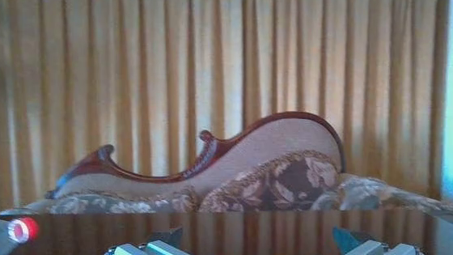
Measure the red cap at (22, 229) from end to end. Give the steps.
True span ≈ 3.3 cm
Edges: (18, 218), (27, 240)
Span in pixels = √((27 - 18)² + (240 - 218)²) = 24 px
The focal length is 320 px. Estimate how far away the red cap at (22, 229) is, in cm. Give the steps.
Depth = focal length × true span / span in pixels = 320 × 3.3 / 24 = 44.0 cm
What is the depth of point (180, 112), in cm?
231.5
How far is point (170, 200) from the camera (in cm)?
161.0
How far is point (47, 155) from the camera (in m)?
2.295
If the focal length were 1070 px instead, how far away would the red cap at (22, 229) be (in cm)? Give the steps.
Depth = focal length × true span / span in pixels = 1070 × 3.3 / 24 = 147.1 cm
